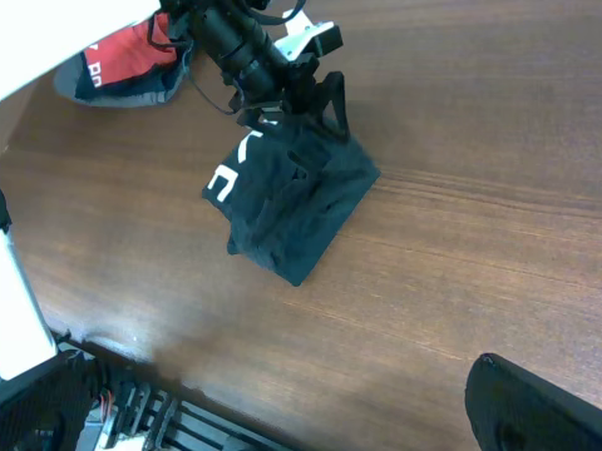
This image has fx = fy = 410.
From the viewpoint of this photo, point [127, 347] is 58.7 centimetres away.
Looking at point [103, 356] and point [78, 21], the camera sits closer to point [78, 21].
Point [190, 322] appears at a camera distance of 56.5 centimetres.
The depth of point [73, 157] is 79.5 centimetres.
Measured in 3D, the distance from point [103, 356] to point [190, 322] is 15.7 centimetres.
